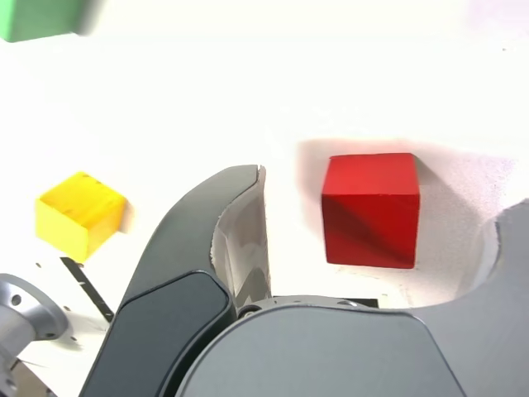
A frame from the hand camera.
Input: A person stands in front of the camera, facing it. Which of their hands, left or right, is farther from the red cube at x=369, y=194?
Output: Right.
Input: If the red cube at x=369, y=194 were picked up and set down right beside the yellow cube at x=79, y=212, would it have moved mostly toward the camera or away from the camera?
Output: Away from the camera.
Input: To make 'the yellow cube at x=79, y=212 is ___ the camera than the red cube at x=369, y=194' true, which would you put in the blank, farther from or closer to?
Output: Farther from.
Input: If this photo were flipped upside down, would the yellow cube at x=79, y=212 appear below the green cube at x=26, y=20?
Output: No.
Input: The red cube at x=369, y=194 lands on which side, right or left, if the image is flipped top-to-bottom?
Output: Right.
